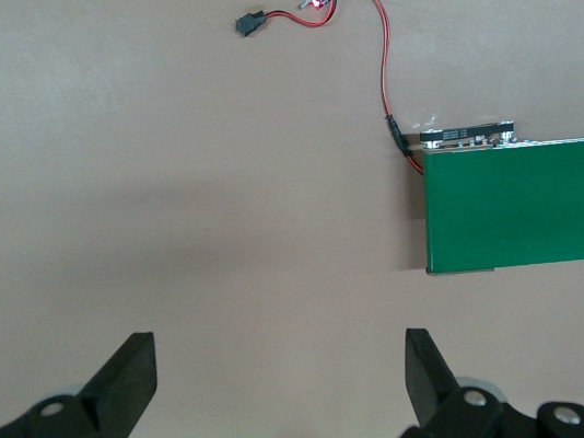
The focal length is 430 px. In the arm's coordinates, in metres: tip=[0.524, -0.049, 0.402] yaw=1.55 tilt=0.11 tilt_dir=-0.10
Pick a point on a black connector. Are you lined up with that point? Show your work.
Black connector: at (246, 24)
Going straight down, the gripper lands at: (304, 165)
Error right in the image ~ -0.067 m
Error up in the image ~ 0.180 m
Image right, in the arm's axes = (cos(yaw), sin(yaw)) = (cos(1.55), sin(1.55)) = (0.021, 1.000)
Image up, in the arm's axes = (-sin(yaw), cos(yaw)) = (-1.000, 0.021)
Move = error right * image right + error up * image up = -0.067 * (0.021, 1.000) + 0.180 * (-1.000, 0.021) = (-0.181, -0.063) m
New position = tip + move = (0.524, -0.049) + (-0.181, -0.063) = (0.343, -0.112) m
Distance to move = sqrt((-0.181)**2 + (-0.063)**2) = 0.192 m
Lined up (within 0.02 m)? 0.192 >= 0.02, so no
